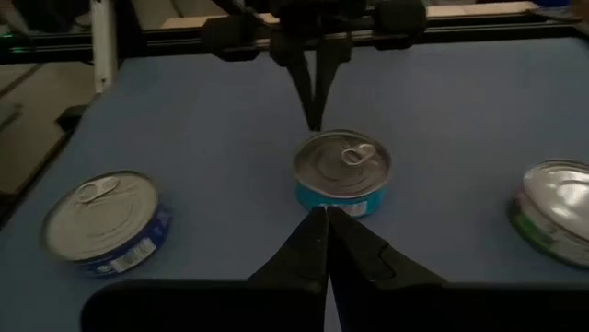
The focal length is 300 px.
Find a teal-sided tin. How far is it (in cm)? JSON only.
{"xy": [342, 160], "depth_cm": 25.9}
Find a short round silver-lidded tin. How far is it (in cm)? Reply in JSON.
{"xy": [109, 218], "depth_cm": 23.0}
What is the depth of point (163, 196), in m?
0.28
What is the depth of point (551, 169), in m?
0.25
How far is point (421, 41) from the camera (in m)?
0.51
